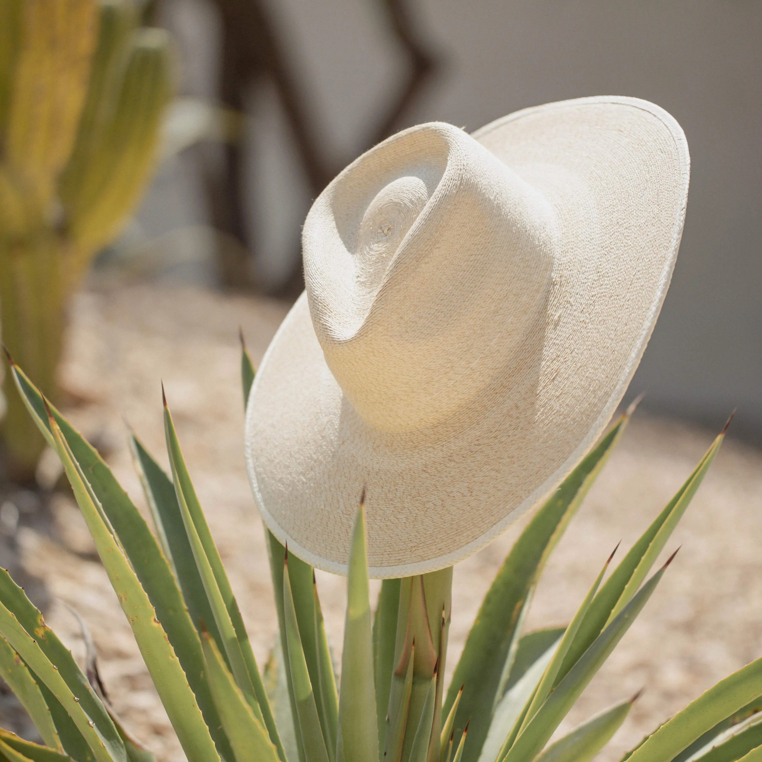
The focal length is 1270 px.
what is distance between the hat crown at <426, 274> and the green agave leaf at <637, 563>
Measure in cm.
About 28.0 centimeters.
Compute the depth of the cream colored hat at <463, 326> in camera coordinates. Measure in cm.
About 76.9 centimeters.
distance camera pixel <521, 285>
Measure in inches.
About 30.9 inches.
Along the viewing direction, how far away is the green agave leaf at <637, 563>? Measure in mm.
About 888 millimeters.
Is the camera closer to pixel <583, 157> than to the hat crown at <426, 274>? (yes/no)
No.
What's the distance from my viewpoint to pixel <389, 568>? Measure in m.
About 0.778 meters.
